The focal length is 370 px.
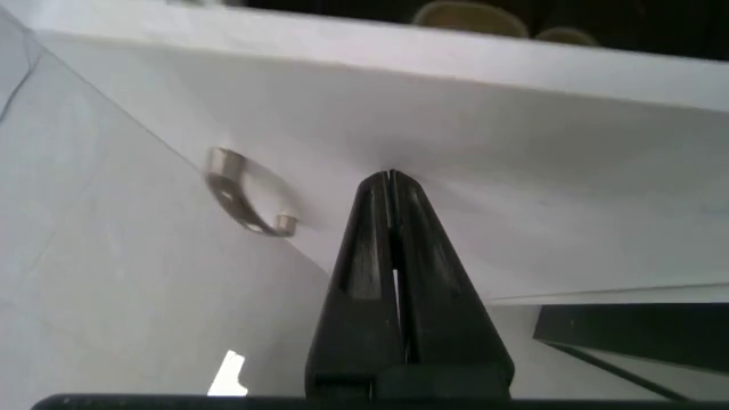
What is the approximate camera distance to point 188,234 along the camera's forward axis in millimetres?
738

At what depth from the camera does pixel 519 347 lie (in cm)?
93.8

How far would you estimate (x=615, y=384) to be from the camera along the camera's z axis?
35.66 inches

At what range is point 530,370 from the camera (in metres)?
0.926

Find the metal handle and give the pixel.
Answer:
[234, 204]

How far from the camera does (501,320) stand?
0.953 metres

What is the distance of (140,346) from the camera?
681 millimetres
